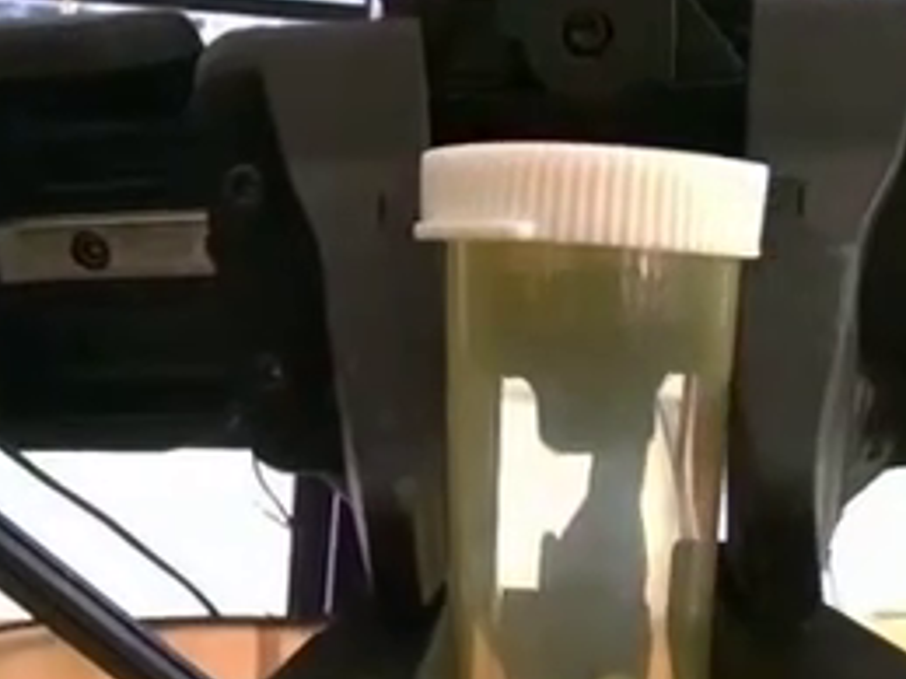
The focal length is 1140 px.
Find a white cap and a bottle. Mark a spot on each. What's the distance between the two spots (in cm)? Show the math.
White cap: at (512, 190), depth ≈ 8.5 cm
Bottle: at (599, 236), depth ≈ 8.5 cm
Difference in the image plane ≈ 0.7 cm
Depth difference = 8.5 - 8.5 = 0.0 cm
Distance = √(difference in the image plane² + depth difference²) = √(0.7² + 0.0²) = 0.7 cm
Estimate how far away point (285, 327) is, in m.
0.15
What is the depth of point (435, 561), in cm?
9.9
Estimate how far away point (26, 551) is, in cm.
48.1
